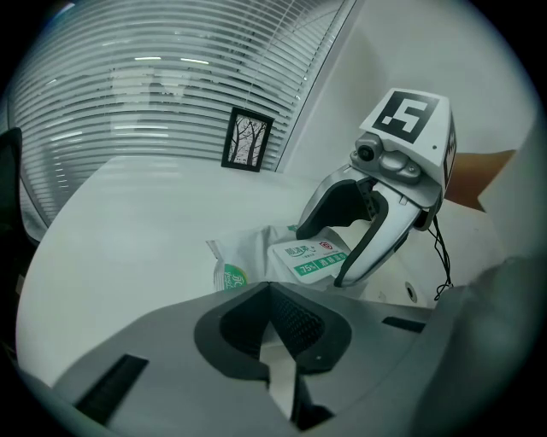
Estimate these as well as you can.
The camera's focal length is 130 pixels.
Report the depth value at the pack @ (287, 257). A rough figure will do. Tell me briefly.
Close to 5in.
Which is further into the scene, the spot at pixel (260, 178) or the spot at pixel (242, 200)? Tell me briefly.
It would be the spot at pixel (260, 178).
is the spot at pixel (314, 162) nearer to camera compared to the spot at pixel (155, 231)
(yes/no)
No
nearer the camera? the spot at pixel (383, 213) or the spot at pixel (248, 117)
Tell me briefly.
I'd say the spot at pixel (383, 213).
